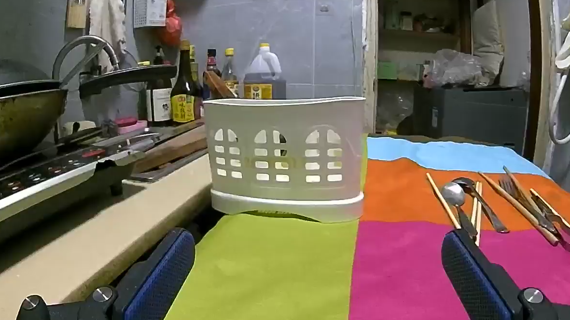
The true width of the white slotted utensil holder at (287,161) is 11.9 cm.
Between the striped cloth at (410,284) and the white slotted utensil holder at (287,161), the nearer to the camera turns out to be the striped cloth.
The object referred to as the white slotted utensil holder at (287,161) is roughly 17.7 cm long.
